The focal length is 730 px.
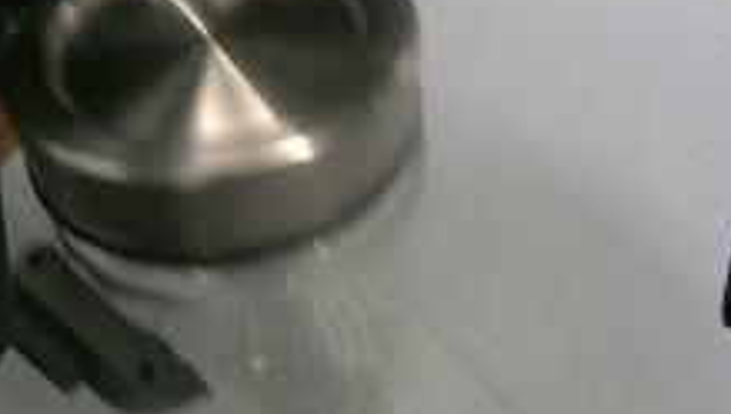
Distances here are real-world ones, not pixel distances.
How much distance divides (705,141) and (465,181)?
0.320 ft

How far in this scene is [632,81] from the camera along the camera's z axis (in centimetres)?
32.4

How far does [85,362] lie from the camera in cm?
11.8

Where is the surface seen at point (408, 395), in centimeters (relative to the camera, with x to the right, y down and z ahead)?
(1.3, 6.0, 24.0)

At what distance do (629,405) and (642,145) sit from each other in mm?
112

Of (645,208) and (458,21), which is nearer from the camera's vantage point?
(645,208)

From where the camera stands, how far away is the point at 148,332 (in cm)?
11.9

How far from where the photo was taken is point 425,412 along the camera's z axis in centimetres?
23.7

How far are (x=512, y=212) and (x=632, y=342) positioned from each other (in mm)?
62

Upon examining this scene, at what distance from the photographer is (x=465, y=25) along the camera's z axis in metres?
0.352

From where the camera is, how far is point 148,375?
4.68 inches

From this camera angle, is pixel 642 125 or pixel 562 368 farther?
pixel 642 125

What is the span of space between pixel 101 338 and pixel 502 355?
0.160m

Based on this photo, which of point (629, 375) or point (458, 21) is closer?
point (629, 375)

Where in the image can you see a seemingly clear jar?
(295, 348)

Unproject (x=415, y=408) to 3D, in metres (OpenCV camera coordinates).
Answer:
(0.015, 0.063, 0.237)

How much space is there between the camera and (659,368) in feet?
0.800

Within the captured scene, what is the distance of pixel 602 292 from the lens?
0.261 meters
